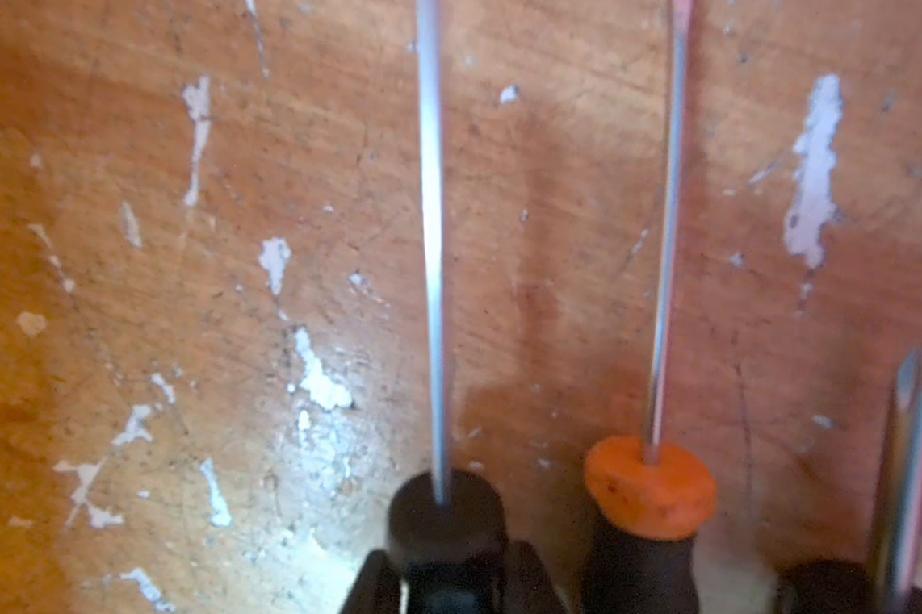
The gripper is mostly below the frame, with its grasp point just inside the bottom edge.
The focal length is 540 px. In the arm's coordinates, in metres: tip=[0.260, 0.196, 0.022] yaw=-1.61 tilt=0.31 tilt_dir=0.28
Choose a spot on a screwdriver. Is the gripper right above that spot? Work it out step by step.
Screwdriver: pixel (651, 483)
Where the gripper would land: (453, 580)
Error right in the picture ≈ 0.030 m
Error up in the picture ≈ 0.023 m
Picture right, in the arm's axes = (cos(yaw), sin(yaw)) = (cos(-1.61), sin(-1.61)) = (-0.039, -0.999)
Picture up, in the arm's axes = (-sin(yaw), cos(yaw)) = (0.999, -0.039)
Move = error right * picture right + error up * picture up = 0.030 * (-0.039, -0.999) + 0.023 * (0.999, -0.039) = (0.022, -0.031) m
Goal = tip + move = (0.260, 0.196) + (0.022, -0.031) = (0.282, 0.165) m
Distance to move = sqrt(0.022^2 + (-0.031)^2) = 0.038 m
Lined up (within 0.02 m)? 0.038 >= 0.02, so no
